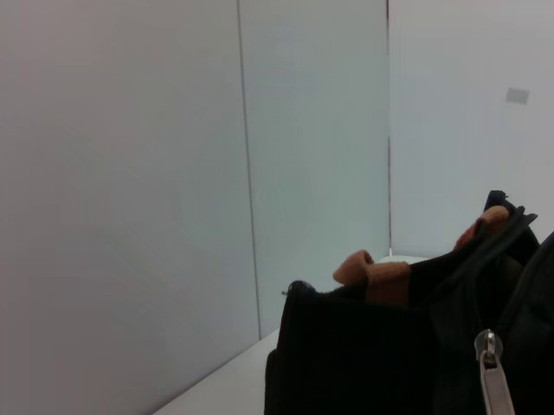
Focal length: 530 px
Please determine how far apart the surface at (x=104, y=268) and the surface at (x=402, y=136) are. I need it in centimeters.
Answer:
Around 60.0 centimeters.
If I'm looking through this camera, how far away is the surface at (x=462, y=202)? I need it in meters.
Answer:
Somewhere near 0.870 meters.
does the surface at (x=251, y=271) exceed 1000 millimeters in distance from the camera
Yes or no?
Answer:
No
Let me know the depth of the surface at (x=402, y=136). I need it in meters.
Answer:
Its depth is about 0.897 meters.
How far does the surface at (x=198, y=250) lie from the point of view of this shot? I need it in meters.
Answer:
About 0.554 meters from the camera.
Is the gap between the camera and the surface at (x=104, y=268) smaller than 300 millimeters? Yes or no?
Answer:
No
